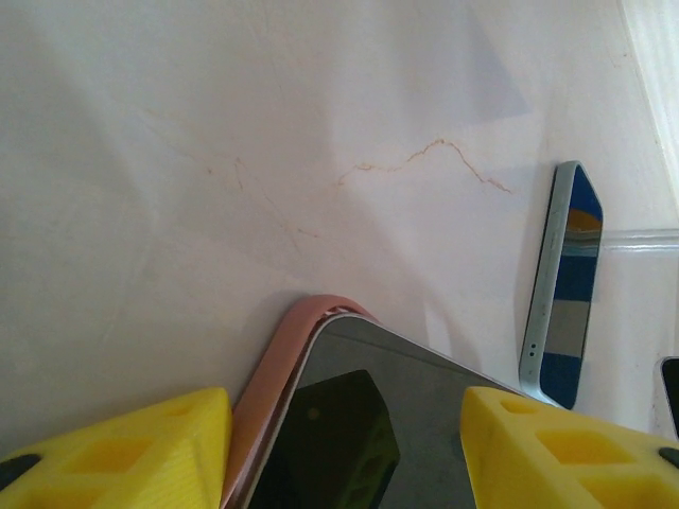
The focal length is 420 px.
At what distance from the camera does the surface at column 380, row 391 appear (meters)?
Around 0.130 meters.
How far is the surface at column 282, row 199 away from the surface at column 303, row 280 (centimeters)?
Around 2.3 centimeters.
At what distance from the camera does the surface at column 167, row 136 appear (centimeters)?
Around 9.1 centimeters.
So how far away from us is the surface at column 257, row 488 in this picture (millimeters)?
Around 94 millimeters.
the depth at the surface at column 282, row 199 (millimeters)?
Around 113 millimeters.
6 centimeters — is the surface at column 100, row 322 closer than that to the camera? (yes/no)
No.
